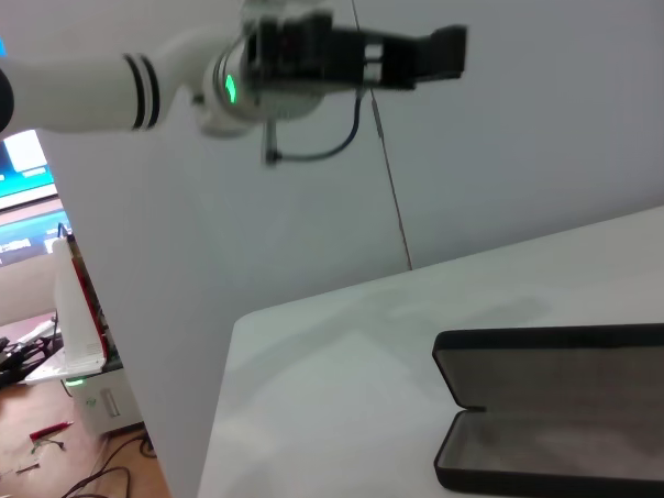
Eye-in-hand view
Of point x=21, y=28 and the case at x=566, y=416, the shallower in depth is the case at x=566, y=416.
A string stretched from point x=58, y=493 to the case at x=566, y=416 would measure 177.7 centimetres.
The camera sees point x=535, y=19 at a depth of 74.0 centimetres.
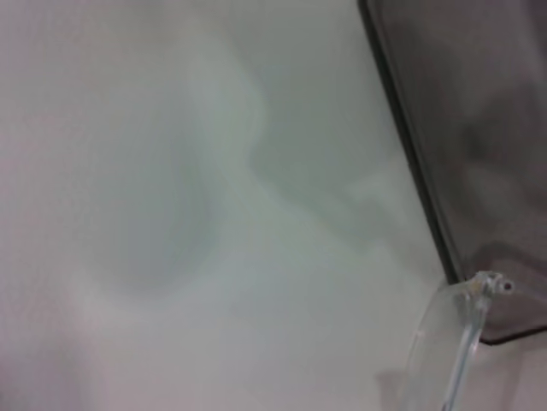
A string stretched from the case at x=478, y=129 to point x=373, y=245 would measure 6.7 centimetres.
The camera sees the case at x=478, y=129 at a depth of 22.4 centimetres.
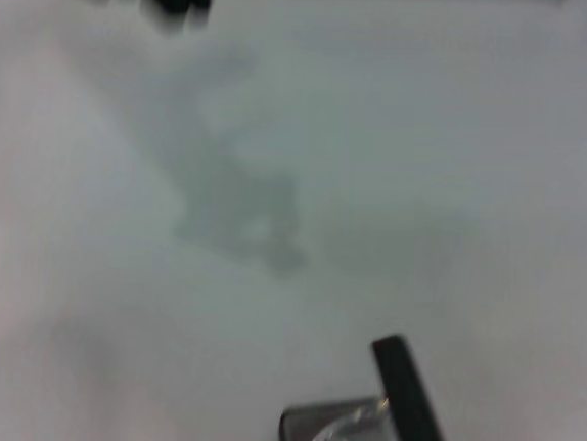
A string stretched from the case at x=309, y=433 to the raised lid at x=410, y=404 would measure 9.0 centimetres.
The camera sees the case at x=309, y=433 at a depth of 33.3 centimetres.
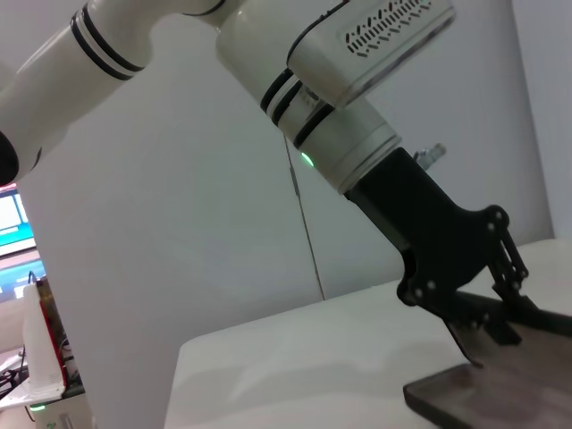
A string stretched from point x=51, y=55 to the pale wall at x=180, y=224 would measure 39.6 centimetres.
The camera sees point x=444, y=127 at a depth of 81.0 centimetres.
